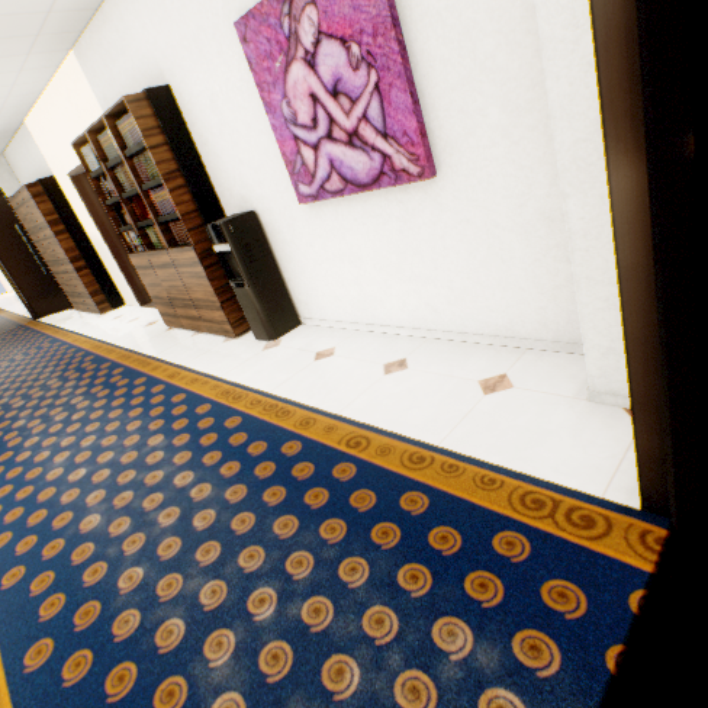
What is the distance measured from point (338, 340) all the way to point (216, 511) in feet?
5.78

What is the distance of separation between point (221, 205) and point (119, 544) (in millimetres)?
3014

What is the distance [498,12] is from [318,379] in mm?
2288

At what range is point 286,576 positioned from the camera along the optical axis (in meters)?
1.82

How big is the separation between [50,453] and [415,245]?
10.00 feet

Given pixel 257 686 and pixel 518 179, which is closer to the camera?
pixel 257 686

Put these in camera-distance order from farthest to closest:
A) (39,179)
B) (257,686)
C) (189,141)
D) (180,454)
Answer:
1. (39,179)
2. (189,141)
3. (180,454)
4. (257,686)

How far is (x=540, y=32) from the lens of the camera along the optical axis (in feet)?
4.86

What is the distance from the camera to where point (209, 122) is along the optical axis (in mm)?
3799

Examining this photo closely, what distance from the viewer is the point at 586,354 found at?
199 centimetres

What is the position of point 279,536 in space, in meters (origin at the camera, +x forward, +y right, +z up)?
(2.02, -0.31, -0.76)

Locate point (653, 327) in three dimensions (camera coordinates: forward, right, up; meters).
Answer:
(1.19, 0.81, 0.07)

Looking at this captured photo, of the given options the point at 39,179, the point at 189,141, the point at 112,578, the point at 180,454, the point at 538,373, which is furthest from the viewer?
the point at 39,179

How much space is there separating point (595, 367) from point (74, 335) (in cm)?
739

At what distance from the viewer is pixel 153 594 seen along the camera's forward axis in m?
1.98

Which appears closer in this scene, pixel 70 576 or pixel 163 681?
pixel 163 681

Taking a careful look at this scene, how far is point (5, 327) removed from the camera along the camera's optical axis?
10.4 metres

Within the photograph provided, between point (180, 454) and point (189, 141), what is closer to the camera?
point (180, 454)

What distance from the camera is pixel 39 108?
250 inches

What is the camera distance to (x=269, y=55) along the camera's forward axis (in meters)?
2.87

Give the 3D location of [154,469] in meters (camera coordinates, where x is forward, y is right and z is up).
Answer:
(2.88, -1.17, -0.68)

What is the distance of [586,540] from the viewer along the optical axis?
59.1 inches

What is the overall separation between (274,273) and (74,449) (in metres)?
2.01
